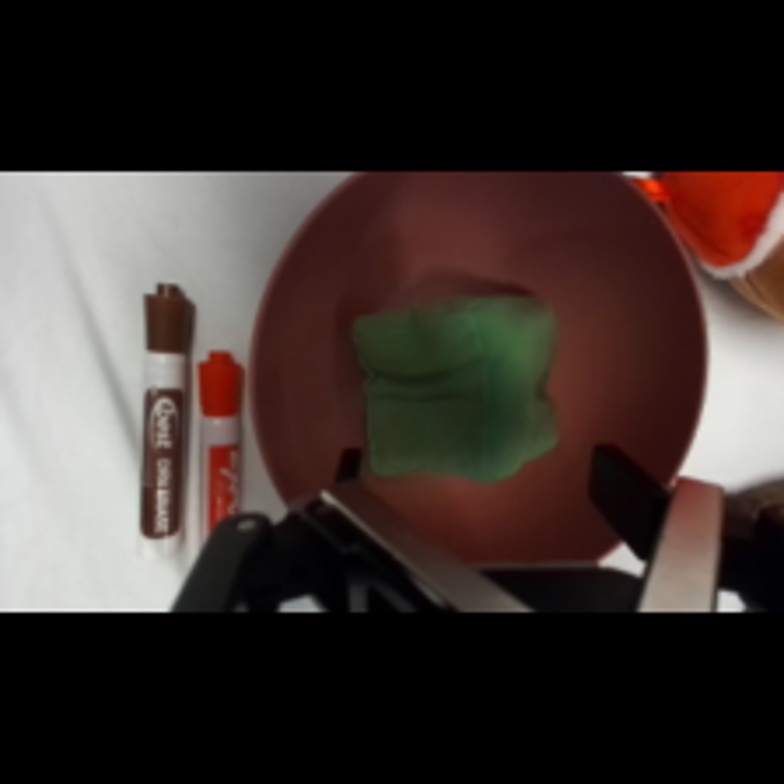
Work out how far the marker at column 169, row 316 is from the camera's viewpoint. about 18.1 cm
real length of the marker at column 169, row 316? about 12.2 cm
